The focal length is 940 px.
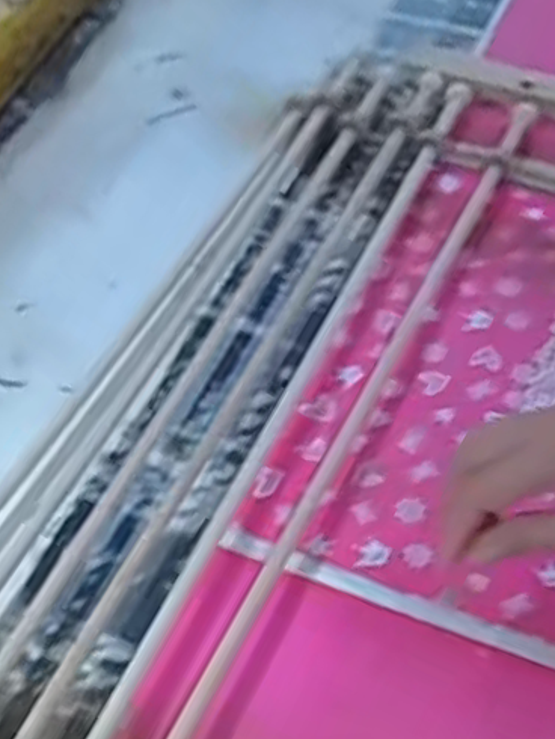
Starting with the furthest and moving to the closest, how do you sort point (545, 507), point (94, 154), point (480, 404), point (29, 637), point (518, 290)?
point (94, 154), point (518, 290), point (480, 404), point (29, 637), point (545, 507)

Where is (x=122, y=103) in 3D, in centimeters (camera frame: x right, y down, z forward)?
(-12.7, -21.1, 83.7)

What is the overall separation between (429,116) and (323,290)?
182 millimetres

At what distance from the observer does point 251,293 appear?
685 millimetres

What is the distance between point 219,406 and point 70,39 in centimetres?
41.7

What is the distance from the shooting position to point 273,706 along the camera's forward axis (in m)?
0.484

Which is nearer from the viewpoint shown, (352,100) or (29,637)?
(29,637)

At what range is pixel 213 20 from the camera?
34.34 inches

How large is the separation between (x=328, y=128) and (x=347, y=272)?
13.4cm

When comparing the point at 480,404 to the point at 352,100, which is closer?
the point at 480,404

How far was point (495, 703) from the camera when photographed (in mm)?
481

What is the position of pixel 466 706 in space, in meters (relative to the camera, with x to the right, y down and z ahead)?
(0.103, 0.182, 0.481)

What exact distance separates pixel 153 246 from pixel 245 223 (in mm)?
69

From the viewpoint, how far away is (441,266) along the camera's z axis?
685 millimetres

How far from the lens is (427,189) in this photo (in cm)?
73.8

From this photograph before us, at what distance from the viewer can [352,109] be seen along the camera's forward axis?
0.785m

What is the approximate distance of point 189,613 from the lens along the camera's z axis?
0.520 metres

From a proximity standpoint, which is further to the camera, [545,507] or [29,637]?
[29,637]

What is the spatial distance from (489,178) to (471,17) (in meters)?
0.233

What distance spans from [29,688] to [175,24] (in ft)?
1.943

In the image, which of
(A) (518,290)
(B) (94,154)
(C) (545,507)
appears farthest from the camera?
(B) (94,154)

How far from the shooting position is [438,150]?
0.754 m

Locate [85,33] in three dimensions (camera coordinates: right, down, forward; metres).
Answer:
(-0.163, -0.277, 0.879)
